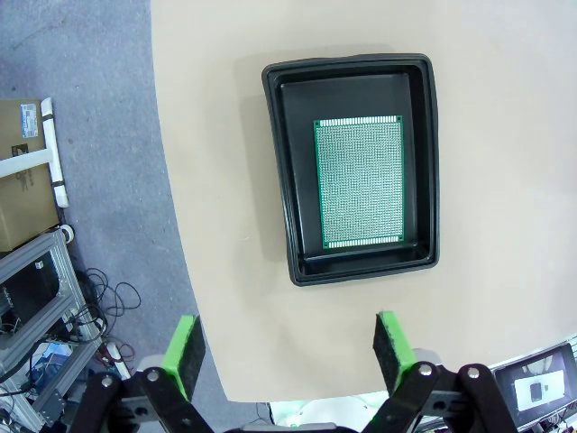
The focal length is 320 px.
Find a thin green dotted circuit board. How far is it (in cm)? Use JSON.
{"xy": [359, 149], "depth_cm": 27.9}
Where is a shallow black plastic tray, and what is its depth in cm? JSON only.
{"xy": [371, 85], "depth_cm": 25.8}
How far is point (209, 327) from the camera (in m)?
0.345
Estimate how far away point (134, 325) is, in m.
1.410
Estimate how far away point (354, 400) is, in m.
0.534
